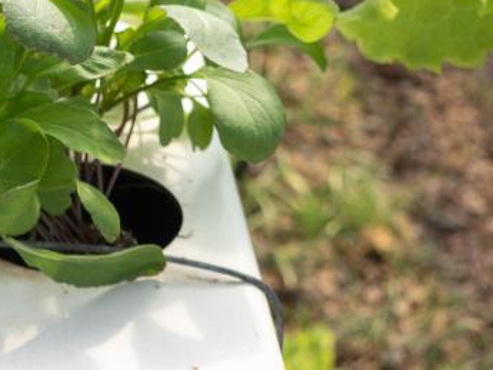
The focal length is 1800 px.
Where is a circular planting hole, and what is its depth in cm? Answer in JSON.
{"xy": [130, 206], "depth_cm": 48.9}
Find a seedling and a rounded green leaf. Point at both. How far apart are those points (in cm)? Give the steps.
Seedling: at (12, 49), depth ~ 43.0 cm
Rounded green leaf: at (93, 265), depth ~ 43.5 cm
Gap across the image ~ 5.6 cm
Depth gap = 43.5 - 43.0 = 0.5 cm
Total distance = sqrt(gap across the image**2 + depth gap**2) = sqrt(5.6**2 + 0.5**2) = 5.6 cm
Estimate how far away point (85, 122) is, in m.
0.435
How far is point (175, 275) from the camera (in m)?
0.462
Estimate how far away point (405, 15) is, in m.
0.538
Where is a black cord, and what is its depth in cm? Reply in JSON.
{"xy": [106, 247], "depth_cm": 45.8}
